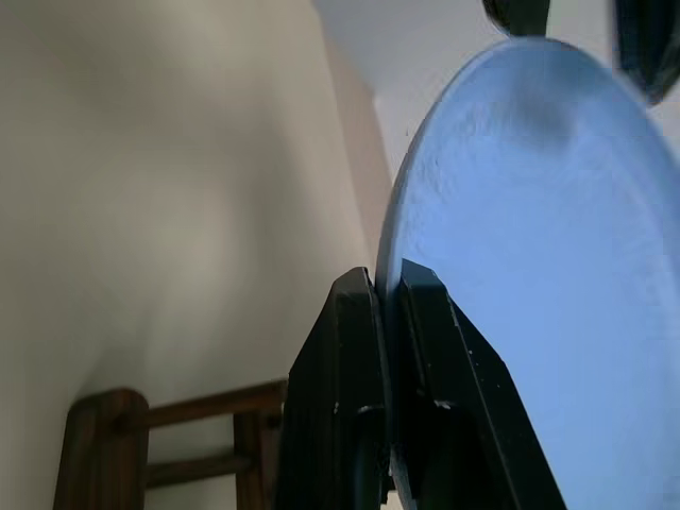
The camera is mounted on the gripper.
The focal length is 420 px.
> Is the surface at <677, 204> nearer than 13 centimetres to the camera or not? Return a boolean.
false
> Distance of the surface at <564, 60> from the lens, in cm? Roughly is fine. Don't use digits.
fourteen centimetres
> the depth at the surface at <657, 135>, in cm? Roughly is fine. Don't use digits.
eighteen centimetres
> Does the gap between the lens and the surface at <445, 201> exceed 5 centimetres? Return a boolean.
true
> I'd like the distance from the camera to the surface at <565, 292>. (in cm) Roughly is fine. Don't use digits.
fifteen centimetres
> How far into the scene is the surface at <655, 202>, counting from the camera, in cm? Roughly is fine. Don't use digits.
eighteen centimetres
